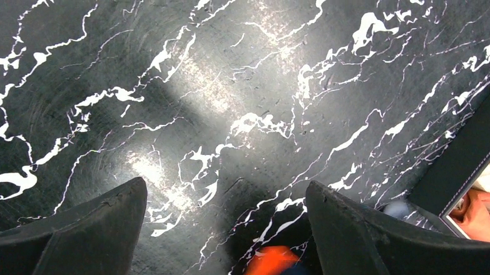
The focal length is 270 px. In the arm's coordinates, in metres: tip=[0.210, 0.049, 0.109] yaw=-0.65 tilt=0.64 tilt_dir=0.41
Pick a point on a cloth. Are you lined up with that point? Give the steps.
Cloth: pixel (479, 222)
Going straight down, the gripper lands at: (188, 139)
Error right in the picture ~ 0.351 m
Error up in the picture ~ -0.125 m
Picture right, in the arm's axes = (cos(yaw), sin(yaw)) = (cos(-0.65), sin(-0.65)) = (0.796, -0.605)
Picture up, in the arm's axes = (-sin(yaw), cos(yaw)) = (0.605, 0.796)
Move = error right * picture right + error up * picture up = 0.351 * (0.796, -0.605) + (-0.125) * (0.605, 0.796) = (0.204, -0.312) m
New position = tip + move = (0.210, 0.049) + (0.204, -0.312) = (0.414, -0.263) m
Length of the move = sqrt(0.204**2 + (-0.312)**2) = 0.373 m
Lined up (within 0.02 m)? 0.373 >= 0.02, so no
